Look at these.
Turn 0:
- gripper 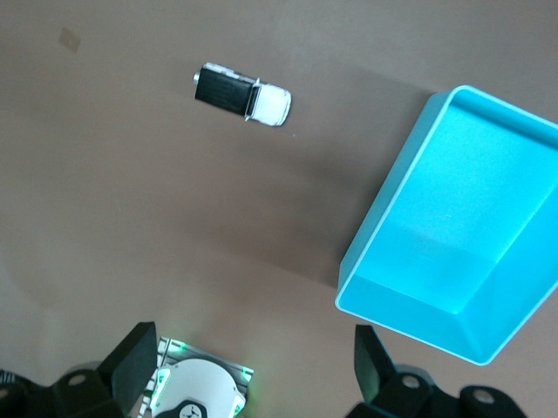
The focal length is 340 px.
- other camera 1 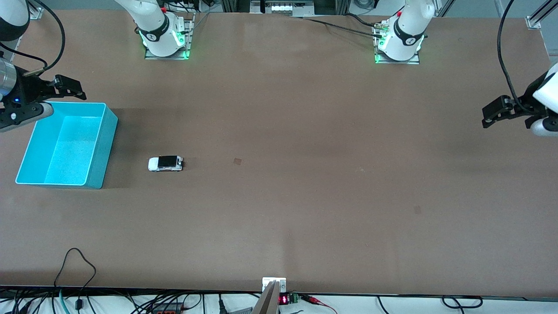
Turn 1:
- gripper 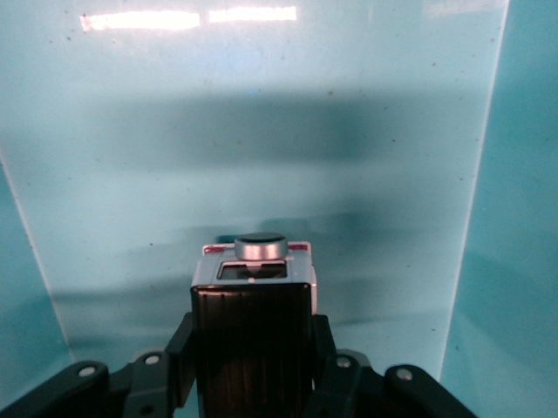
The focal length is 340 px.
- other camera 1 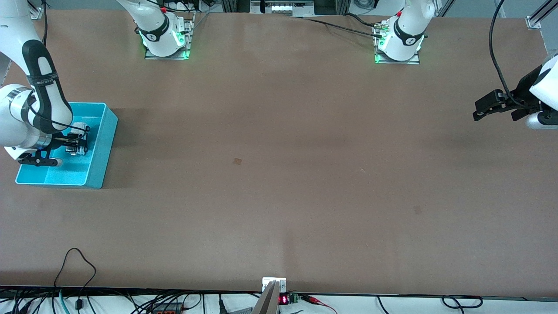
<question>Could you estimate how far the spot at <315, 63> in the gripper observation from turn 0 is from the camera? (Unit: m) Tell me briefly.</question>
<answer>Somewhere near 0.460 meters.</answer>
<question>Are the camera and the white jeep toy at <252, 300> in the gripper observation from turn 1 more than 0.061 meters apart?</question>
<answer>Yes</answer>
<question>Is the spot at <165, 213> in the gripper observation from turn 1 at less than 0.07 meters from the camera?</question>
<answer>No</answer>
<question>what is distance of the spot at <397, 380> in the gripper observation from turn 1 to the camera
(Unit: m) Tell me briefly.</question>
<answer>Roughly 0.104 meters from the viewpoint.</answer>
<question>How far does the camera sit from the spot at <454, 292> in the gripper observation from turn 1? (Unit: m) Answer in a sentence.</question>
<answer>The spot at <454, 292> in the gripper observation from turn 1 sits about 0.190 meters away.</answer>
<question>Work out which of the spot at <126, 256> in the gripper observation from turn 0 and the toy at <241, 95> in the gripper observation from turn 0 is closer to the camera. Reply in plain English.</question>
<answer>The toy at <241, 95> in the gripper observation from turn 0, it seems.</answer>
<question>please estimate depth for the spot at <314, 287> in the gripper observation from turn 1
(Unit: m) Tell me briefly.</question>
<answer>0.127 meters from the camera.</answer>
